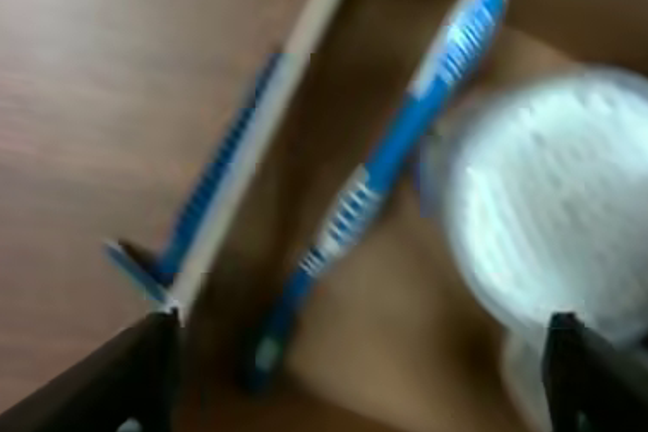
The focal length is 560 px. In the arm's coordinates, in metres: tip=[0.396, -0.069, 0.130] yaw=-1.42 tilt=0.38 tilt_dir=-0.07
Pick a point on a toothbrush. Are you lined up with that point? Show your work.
Toothbrush: pixel (383, 168)
Where the gripper would land: (337, 211)
Gap right in the picture ≈ 0.016 m
Gap up in the picture ≈ 0.017 m
Picture right, in the arm's axes = (cos(yaw), sin(yaw)) = (cos(-1.42), sin(-1.42)) = (0.150, -0.989)
Picture up, in the arm's axes = (-sin(yaw), cos(yaw)) = (0.989, 0.150)
Move = gap right · picture right + gap up · picture up = 0.016 · (0.150, -0.989) + 0.017 · (0.989, 0.150) = (0.019, -0.013) m
Goal = tip + move = (0.396, -0.069) + (0.019, -0.013) = (0.415, -0.082) m
Distance to move = √(0.019² + (-0.013)²) = 0.023 m
Lined up (within 0.02 m)? 0.023 ≥ 0.02, so no
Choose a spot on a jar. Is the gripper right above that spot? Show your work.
Jar: pixel (582, 204)
Where the gripper would land: (337, 211)
Gap right in the picture ≈ 0.064 m
Gap up in the picture ≈ 0.013 m
Picture right, in the arm's axes = (cos(yaw), sin(yaw)) = (cos(-1.42), sin(-1.42)) = (0.150, -0.989)
Picture up, in the arm's axes = (-sin(yaw), cos(yaw)) = (0.989, 0.150)
Move = gap right · picture right + gap up · picture up = 0.064 · (0.150, -0.989) + 0.013 · (0.989, 0.150) = (0.022, -0.061) m
Goal = tip + move = (0.396, -0.069) + (0.022, -0.061) = (0.418, -0.130) m
Distance to move = √(0.022² + (-0.061)²) = 0.065 m
Lined up (within 0.02 m)? 0.065 ≥ 0.02, so no
